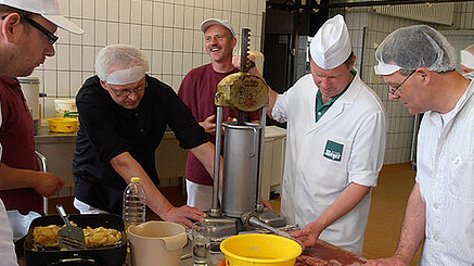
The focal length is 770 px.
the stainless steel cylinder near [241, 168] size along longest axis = 0.3 meters
